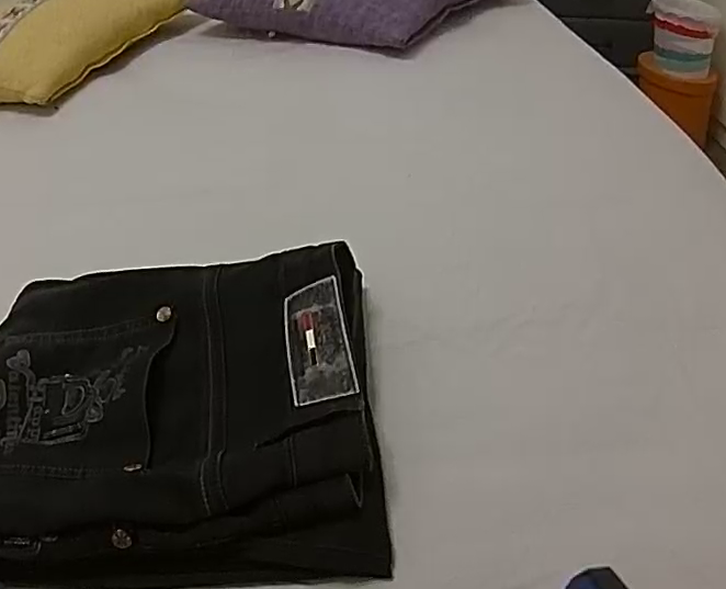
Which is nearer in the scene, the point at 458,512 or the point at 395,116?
the point at 458,512

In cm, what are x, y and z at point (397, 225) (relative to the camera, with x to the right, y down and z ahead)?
(3.1, -6.1, 59.1)

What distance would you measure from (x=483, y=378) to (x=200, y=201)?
0.36 meters

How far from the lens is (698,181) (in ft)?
2.12

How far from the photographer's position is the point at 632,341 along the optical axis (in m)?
0.45

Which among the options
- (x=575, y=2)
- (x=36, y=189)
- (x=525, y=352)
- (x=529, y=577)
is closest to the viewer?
(x=529, y=577)

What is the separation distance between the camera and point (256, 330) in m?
0.46

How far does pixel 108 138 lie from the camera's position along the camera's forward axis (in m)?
0.81

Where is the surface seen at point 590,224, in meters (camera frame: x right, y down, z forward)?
(0.201, -0.065, 0.572)

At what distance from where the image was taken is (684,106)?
1.83 meters

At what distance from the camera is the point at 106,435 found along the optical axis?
394mm

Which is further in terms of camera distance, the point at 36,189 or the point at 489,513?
the point at 36,189

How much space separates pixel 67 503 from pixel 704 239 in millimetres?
549

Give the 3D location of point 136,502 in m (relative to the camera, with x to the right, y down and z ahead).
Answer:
(-0.128, 0.118, 0.355)

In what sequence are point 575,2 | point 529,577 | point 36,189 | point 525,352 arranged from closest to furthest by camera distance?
point 529,577, point 525,352, point 36,189, point 575,2

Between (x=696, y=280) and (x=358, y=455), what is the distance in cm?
32.3

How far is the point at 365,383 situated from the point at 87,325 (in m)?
0.23

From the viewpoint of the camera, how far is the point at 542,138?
2.353 ft

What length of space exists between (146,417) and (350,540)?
0.517 ft

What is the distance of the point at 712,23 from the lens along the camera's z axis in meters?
1.68

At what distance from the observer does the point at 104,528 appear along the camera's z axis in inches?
13.53

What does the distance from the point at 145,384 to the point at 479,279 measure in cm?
26.2

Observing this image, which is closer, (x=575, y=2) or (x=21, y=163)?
(x=21, y=163)
